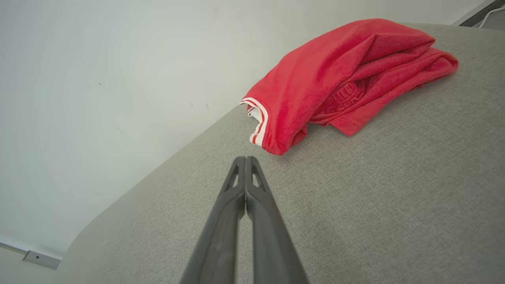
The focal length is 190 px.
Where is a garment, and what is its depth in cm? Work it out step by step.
Pixel: (339, 79)
Edges: (250, 137), (422, 31)
Size in the image = √((422 - 250)² + (137 - 31)²) = 202 px
Physical size ≈ 21.1 cm
Depth = focal length × physical size / size in the image = 190 × 21.1 / 202 = 19.8 cm
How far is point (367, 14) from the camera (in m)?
0.555
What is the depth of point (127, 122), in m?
0.590
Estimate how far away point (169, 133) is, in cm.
63.4
